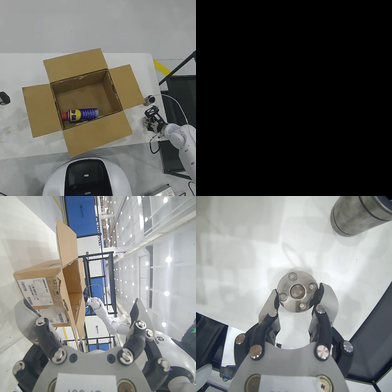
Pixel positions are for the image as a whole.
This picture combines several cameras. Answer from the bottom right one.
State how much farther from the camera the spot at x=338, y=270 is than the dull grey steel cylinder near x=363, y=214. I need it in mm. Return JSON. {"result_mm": 65}
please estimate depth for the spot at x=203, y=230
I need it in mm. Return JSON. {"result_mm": 115}
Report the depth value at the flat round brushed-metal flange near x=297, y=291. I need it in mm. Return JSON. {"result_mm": 108}
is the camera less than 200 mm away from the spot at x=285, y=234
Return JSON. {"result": true}
